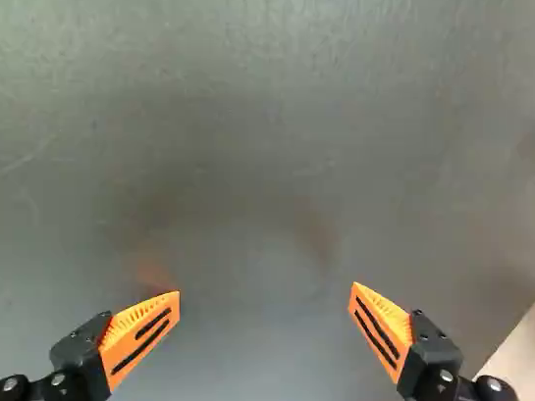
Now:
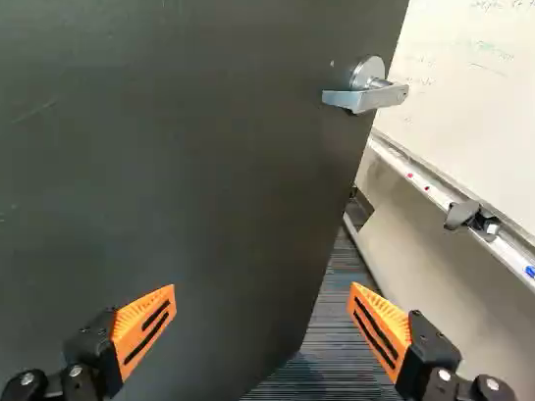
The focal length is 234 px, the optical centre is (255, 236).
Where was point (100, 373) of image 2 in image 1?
on the gripper
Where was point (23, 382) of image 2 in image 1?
on the gripper
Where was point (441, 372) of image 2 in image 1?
on the gripper
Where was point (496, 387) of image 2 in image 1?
on the gripper
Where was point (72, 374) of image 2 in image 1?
on the gripper
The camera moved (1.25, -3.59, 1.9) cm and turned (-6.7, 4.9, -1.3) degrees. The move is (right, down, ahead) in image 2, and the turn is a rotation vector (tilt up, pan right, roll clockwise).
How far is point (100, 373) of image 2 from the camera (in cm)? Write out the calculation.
Same point in image 1: it moves with the camera, so can't triangulate
Estimated depth ~ 10.8 cm
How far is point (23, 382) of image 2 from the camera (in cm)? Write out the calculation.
Same point in image 1: it moves with the camera, so can't triangulate
Estimated depth ~ 9.6 cm
